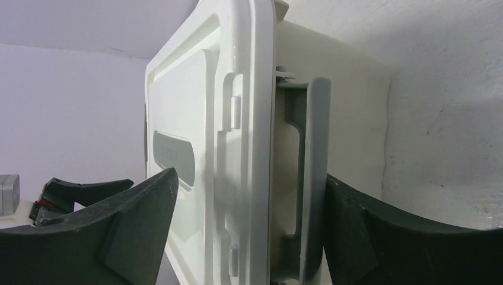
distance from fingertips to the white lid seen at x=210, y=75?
Approximately 5.9 cm
